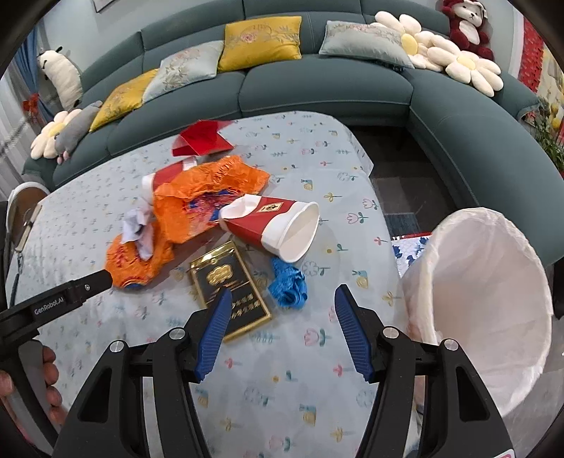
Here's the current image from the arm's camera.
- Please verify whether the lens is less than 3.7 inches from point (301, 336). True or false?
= False.
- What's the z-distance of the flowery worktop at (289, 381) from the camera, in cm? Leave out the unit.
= 15.7
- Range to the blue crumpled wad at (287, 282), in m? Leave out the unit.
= 0.188
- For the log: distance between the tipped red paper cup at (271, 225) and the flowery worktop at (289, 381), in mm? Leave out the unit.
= 133
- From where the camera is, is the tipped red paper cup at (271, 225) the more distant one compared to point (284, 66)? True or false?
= False.
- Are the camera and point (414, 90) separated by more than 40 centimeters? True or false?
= True.
